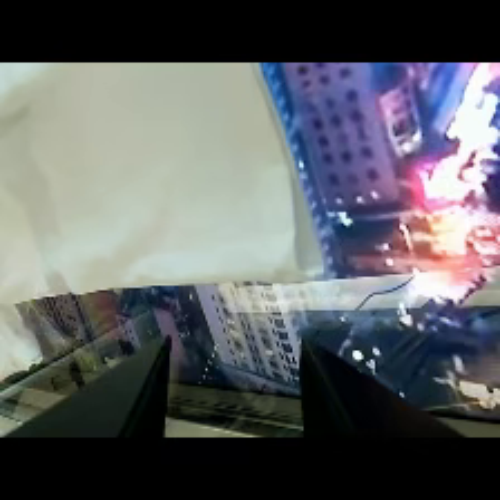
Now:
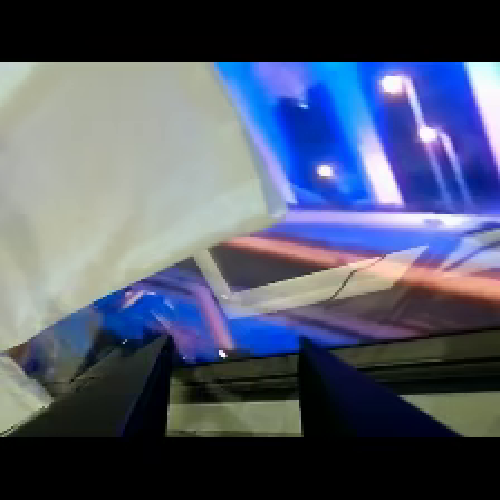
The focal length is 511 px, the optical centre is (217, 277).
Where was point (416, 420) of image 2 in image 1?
on the gripper
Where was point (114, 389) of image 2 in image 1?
on the gripper
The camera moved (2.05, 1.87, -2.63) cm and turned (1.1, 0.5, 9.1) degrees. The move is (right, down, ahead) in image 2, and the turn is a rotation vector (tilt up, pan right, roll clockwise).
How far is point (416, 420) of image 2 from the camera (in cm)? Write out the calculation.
Same point in image 1: it moves with the camera, so can't triangulate
Depth ≈ 11.4 cm
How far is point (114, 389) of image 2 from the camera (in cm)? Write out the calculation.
Same point in image 1: it moves with the camera, so can't triangulate
Depth ≈ 11.7 cm
